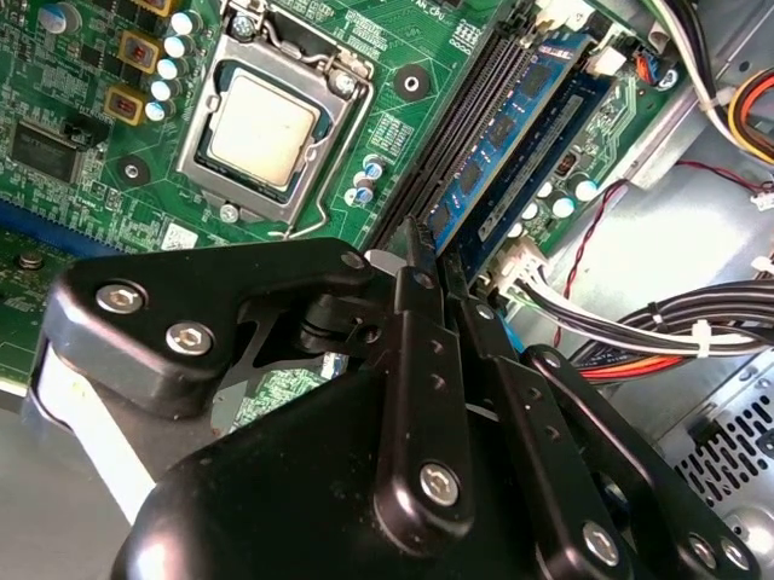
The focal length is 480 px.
Operator: What depth does the camera see the processor at?
(A) 72cm
(B) 16cm
(C) 34cm
Robot: B
Operator: Does the processor measure less than 5cm from side to side?
(A) Yes
(B) No
Robot: A
